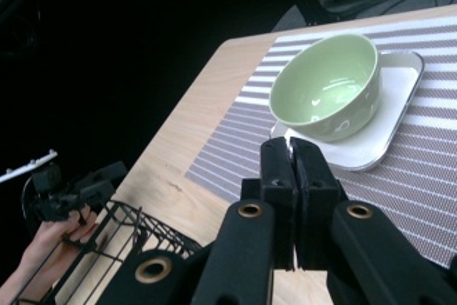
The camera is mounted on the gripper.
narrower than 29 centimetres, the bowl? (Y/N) Y.
